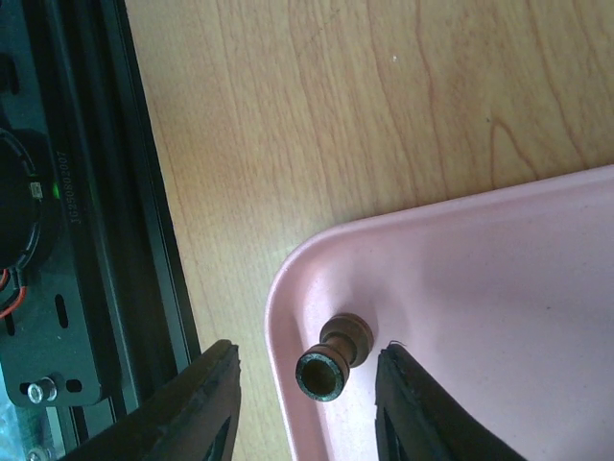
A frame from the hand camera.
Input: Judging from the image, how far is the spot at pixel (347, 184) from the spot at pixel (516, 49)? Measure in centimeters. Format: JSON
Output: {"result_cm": 6.1}
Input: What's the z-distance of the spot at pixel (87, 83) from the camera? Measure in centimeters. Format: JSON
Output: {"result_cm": 16.9}
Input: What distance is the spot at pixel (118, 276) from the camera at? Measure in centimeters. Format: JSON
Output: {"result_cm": 16.7}
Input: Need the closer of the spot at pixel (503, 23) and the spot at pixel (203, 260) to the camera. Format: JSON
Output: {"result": "spot at pixel (503, 23)"}
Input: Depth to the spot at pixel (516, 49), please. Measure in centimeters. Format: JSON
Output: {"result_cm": 10.4}
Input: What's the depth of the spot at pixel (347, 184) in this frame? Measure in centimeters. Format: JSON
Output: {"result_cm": 12.5}
